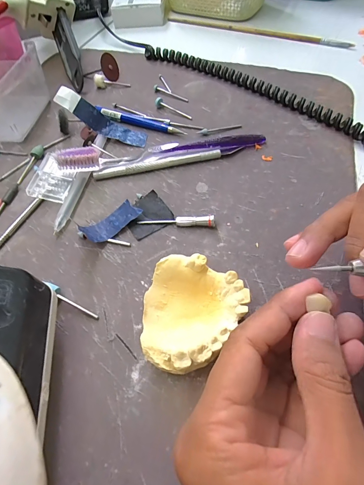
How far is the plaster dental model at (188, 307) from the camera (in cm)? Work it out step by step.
Edges: (195, 253), (195, 370)
Physical size ≈ 7.0 cm
Size in the image = 370 - 253 = 117 px
Focal length ≈ 290 px
Depth = focal length × physical size / size in the image = 290 × 7.0 / 117 = 17.4 cm
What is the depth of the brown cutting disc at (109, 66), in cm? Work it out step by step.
Edges: (107, 51), (112, 82)
Physical size ≈ 3.7 cm
Size in the image = √((112 - 107)² + (82 - 51)²) = 31 px
Depth = focal length × physical size / size in the image = 290 × 3.7 / 31 = 34.6 cm
